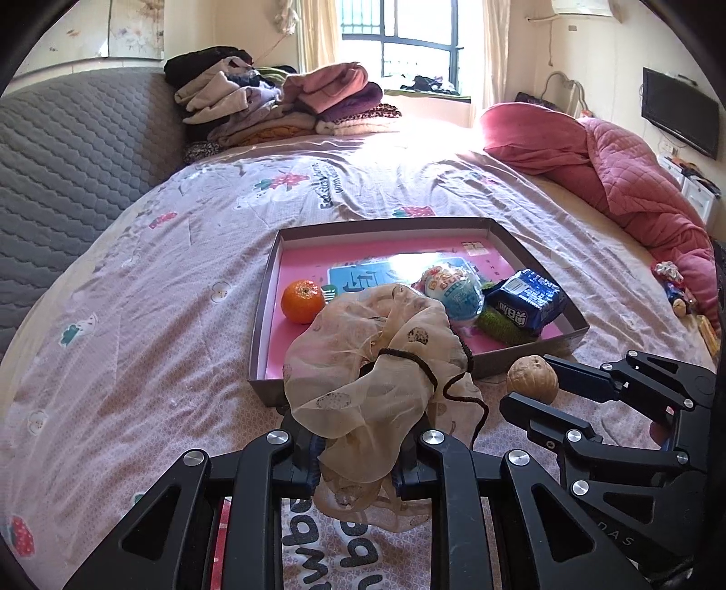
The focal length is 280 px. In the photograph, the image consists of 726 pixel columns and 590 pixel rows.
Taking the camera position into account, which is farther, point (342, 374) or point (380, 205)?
point (380, 205)

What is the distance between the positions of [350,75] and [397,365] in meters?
1.229

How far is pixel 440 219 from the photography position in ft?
1.163

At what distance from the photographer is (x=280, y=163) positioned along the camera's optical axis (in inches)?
24.67

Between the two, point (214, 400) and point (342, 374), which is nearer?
point (342, 374)

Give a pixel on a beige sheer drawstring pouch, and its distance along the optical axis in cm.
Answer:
(376, 363), 8.8 cm

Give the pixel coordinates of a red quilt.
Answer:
[625,172]

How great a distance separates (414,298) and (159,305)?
0.996 ft

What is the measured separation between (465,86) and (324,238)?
11.099 feet

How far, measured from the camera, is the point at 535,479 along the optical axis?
0.054 m

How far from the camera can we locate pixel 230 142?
962 millimetres

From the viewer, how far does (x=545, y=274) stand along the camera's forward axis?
26.2 centimetres

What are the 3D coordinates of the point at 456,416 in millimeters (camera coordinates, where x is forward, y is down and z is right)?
(92, 38, 35)

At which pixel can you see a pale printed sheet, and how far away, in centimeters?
[135, 295], 28.5 centimeters

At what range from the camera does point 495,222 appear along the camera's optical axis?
0.349 metres

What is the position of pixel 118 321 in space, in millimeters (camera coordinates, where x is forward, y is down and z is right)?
(250, 13, -296)

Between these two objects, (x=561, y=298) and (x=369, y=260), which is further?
(x=369, y=260)

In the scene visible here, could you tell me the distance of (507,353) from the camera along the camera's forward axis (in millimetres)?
190

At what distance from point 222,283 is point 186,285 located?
54 millimetres

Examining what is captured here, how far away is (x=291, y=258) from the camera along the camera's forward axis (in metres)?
0.336
